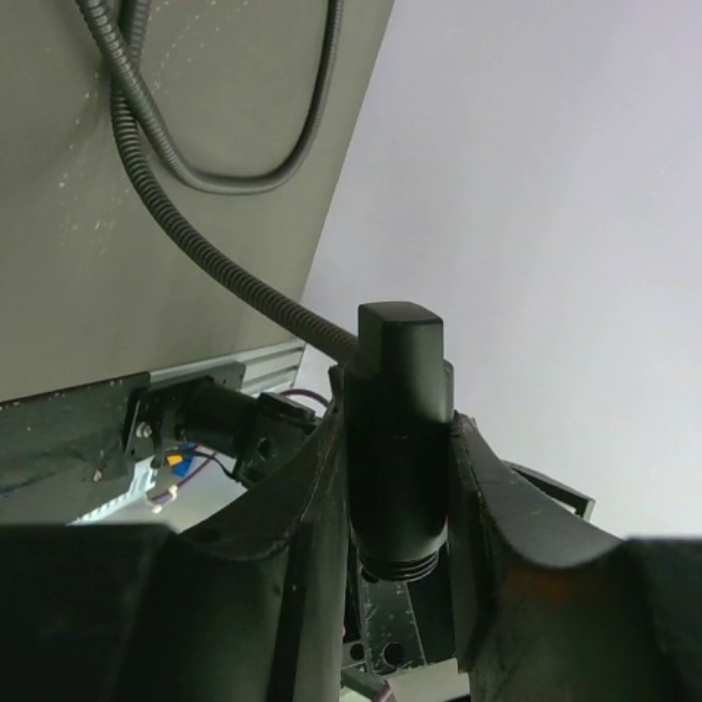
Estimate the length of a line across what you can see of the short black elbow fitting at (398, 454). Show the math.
Real size ~ 6.7 cm
Opposite edges: (398, 302), (398, 579)
Size in pixels = 579 - 302 = 277 px
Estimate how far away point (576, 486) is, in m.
0.788
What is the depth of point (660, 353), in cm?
75.2
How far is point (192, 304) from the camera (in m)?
0.513
